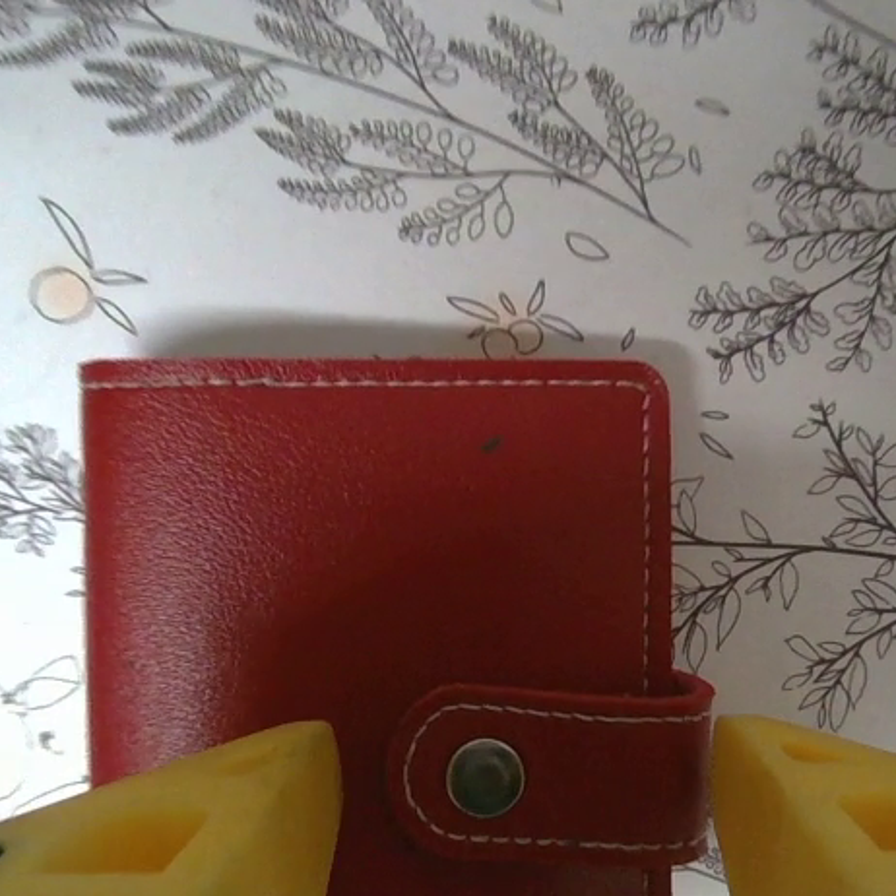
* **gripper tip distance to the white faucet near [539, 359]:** Not in frame.
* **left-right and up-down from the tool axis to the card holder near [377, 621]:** Left by 19 mm / up by 14 mm.
